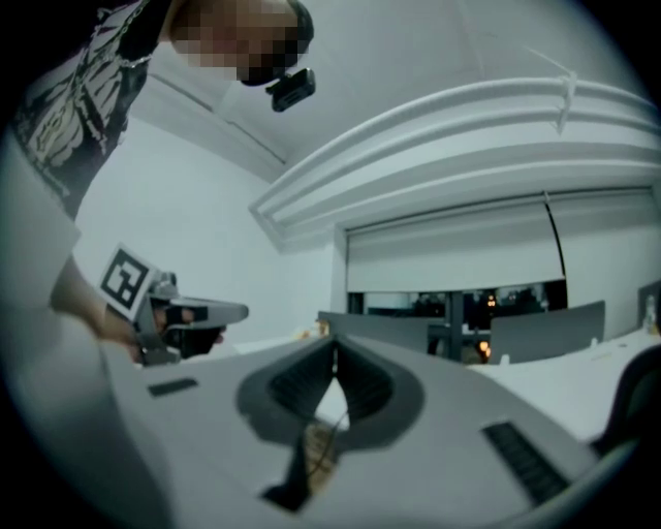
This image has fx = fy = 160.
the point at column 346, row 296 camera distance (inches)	57.5
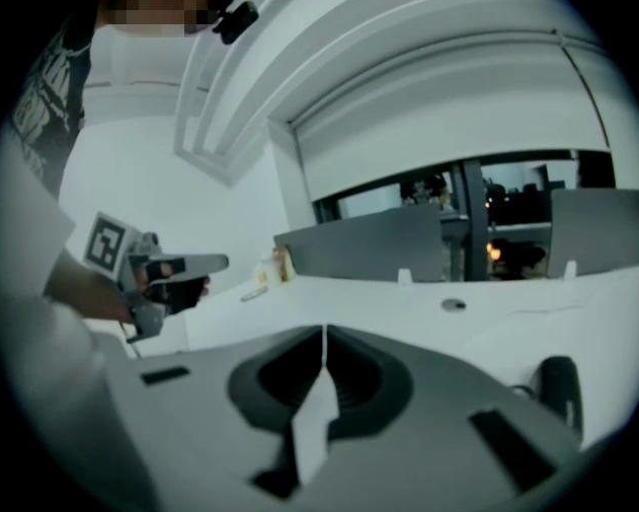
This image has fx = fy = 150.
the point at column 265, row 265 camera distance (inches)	29.0
